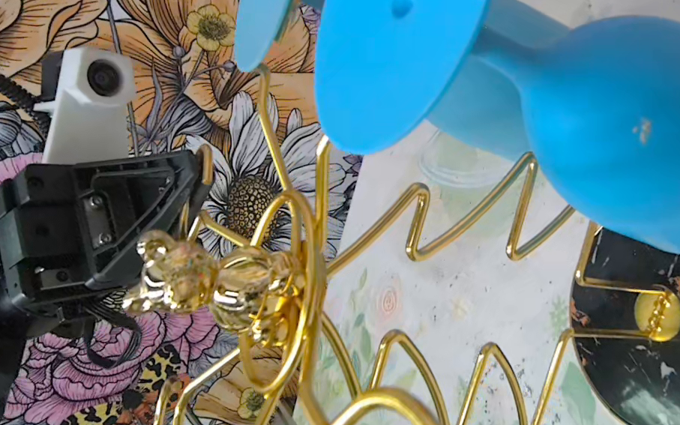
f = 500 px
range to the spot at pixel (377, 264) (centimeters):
70
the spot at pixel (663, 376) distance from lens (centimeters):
31
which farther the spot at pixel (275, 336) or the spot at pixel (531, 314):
spot at pixel (531, 314)
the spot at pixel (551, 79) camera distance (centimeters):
14
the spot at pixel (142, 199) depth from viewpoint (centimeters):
31
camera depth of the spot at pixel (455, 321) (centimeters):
54
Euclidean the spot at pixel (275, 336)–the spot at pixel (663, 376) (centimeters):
27
